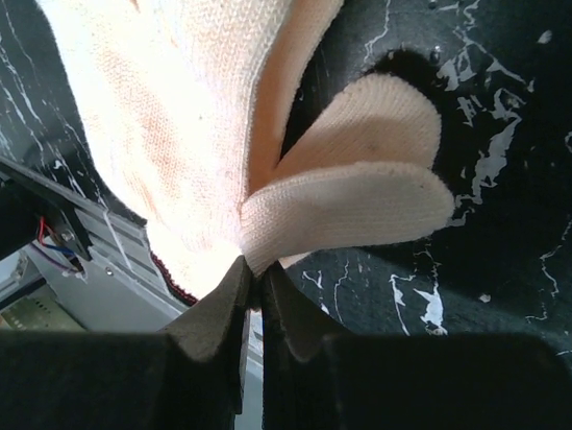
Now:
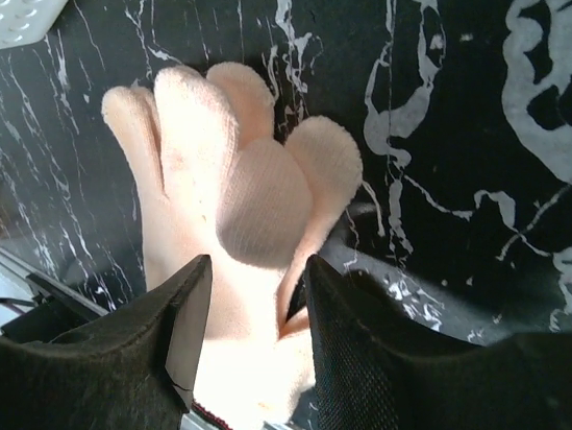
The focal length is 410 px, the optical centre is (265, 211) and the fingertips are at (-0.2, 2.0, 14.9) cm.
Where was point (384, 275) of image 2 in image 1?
[433, 48]
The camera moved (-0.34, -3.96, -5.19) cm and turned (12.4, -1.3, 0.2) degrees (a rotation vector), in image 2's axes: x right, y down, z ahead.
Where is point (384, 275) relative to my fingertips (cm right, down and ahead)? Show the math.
Same point in image 1: (433, 48)
Lens distortion: small
Without the rotation = (433, 48) rotated by (-12.4, 1.3, -0.2) degrees = (433, 142)
Disparity in y = 142 - 275 = -133 px
Pixels from centre = 142 - 211 = -69 px
Depth = (focal length * move down - pixels from centre * move ahead) / disparity = (410 * (-3.96) - (-69) * (-5.19)) / (-133) = (-1623.6 - 358.11) / (-133) = -1981.71 / (-133) = 14.9 cm
Right of the camera = (x - centre x) * depth / focal length = (384 - 265) * 14.9 / 410 = 4.3 cm
Down from the camera = (y - centre y) * depth / focal length = (275 - 211) * 14.9 / 410 = 2.3 cm
Offset = (right, down, depth) - fingertips = (4.3, 2.3, 14.9) - (-0.2, 2.0, 14.9) = (4.5, 0.3, 0.0) cm
Between the fingers? maybe
